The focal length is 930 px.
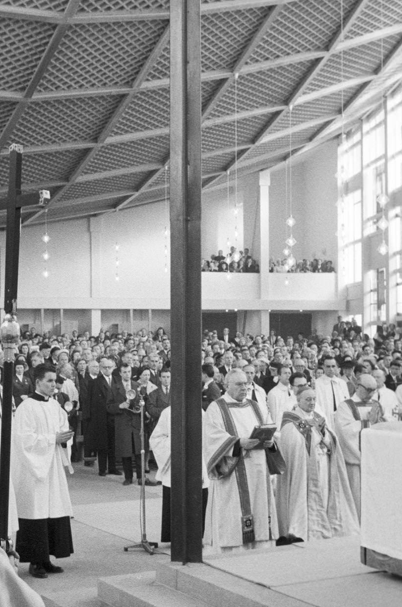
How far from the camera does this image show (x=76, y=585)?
20.2 ft

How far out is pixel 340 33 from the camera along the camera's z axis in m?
17.1

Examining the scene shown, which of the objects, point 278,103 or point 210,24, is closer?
point 210,24

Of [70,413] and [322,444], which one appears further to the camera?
[70,413]

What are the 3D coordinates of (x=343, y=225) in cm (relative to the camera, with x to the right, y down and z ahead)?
(217, -118, 1421)

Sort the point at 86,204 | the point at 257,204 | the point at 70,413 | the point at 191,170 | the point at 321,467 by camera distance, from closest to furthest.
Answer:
the point at 191,170 < the point at 321,467 < the point at 70,413 < the point at 257,204 < the point at 86,204

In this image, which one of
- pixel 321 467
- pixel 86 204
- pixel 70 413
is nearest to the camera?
pixel 321 467

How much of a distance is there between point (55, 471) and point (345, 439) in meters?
2.35

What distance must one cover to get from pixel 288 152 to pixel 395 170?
14496 mm

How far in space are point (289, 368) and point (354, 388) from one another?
1062 millimetres

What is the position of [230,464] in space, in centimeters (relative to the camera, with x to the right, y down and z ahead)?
(21, 116, 661)

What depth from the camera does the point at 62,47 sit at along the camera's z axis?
50.4ft

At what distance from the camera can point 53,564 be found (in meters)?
6.83

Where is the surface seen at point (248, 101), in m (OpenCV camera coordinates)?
(0.95, -4.06, 18.87)

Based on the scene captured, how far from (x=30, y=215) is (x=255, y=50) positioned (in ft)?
32.9

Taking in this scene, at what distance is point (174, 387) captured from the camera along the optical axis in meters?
5.50

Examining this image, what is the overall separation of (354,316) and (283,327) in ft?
2.82

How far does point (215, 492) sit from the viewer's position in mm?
6779

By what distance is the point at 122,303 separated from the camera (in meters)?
26.9

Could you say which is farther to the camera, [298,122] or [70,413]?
[298,122]

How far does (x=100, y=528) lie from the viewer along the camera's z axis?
8.22 m

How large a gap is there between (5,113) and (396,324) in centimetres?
1319

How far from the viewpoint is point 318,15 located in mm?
16507
